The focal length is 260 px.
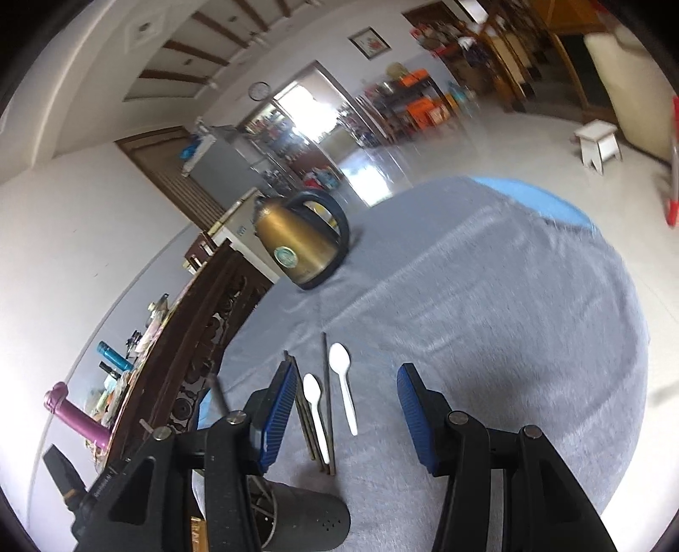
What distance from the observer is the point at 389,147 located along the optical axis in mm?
3610

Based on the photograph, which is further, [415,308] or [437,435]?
[415,308]

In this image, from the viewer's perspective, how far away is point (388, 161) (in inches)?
124.50

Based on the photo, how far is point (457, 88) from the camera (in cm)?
299.0

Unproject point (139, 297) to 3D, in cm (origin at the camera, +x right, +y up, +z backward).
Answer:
(-146.7, 1.1, -144.7)

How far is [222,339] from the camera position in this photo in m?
0.783

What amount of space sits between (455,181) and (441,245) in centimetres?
21.9

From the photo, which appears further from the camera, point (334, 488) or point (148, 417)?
point (148, 417)

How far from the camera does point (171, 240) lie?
1.950 meters

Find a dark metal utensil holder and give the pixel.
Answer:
[297, 525]

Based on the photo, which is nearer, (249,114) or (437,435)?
(437,435)

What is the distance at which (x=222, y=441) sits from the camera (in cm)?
6.3

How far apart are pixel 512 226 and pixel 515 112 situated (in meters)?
3.021

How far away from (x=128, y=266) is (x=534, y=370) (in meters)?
2.224

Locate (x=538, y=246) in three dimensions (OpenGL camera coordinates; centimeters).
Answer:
(25.0, 6.8, -26.3)

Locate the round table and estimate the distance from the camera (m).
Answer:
(509, 297), 0.258 m

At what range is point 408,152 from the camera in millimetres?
2923

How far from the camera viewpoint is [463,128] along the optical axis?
237.7cm

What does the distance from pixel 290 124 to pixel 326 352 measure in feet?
15.307
